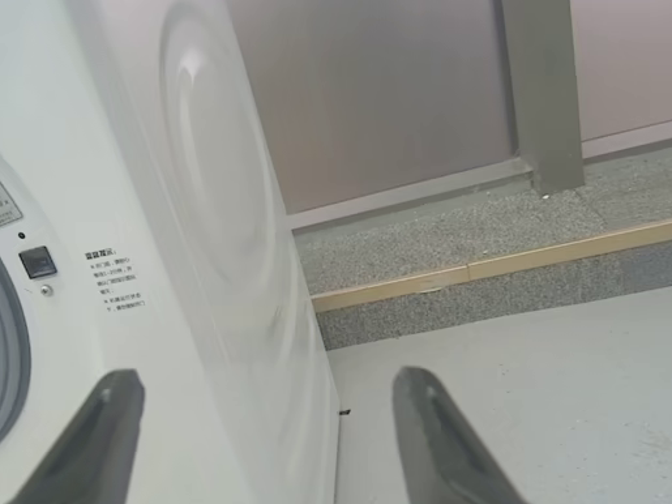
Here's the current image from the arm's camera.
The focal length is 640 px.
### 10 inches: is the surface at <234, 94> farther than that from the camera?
yes

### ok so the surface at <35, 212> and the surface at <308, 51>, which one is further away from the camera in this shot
the surface at <308, 51>

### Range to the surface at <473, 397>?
approximately 36.9 inches

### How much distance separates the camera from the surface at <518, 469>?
approximately 31.3 inches

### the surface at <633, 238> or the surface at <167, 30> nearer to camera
the surface at <167, 30>

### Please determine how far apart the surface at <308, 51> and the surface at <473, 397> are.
approximately 28.6 inches

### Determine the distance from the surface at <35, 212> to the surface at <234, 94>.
approximately 12.2 inches

